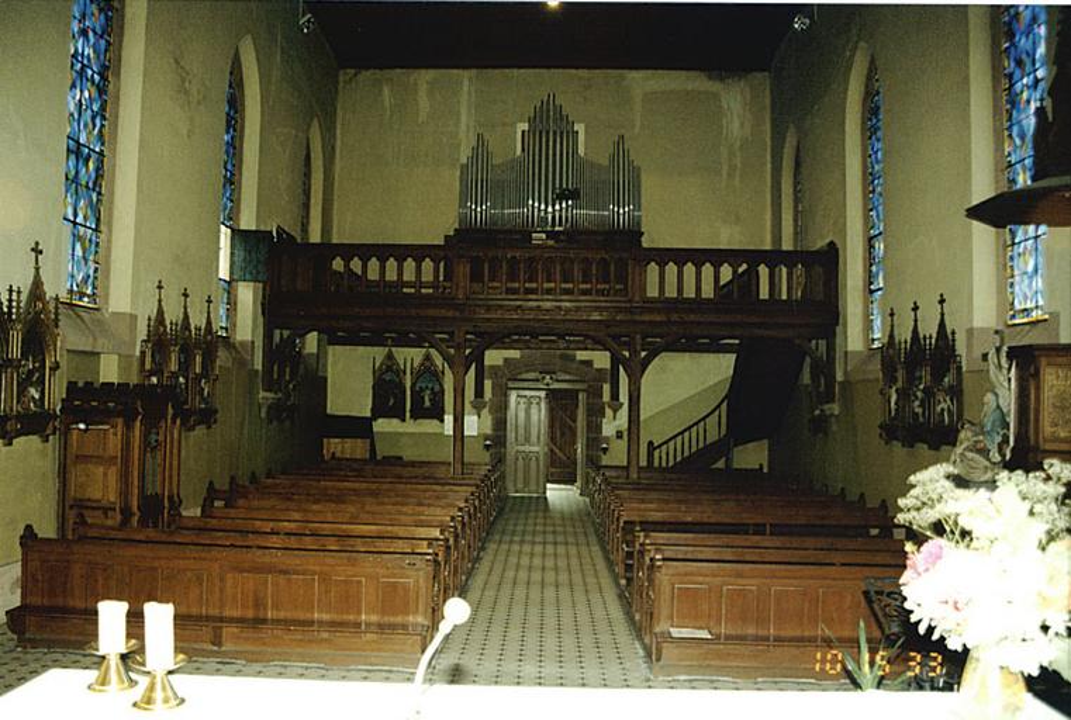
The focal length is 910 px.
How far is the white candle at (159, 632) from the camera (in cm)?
250.2
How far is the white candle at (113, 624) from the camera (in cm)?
261.5
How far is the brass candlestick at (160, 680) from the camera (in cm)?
249.4
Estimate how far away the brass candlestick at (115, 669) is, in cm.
260.7
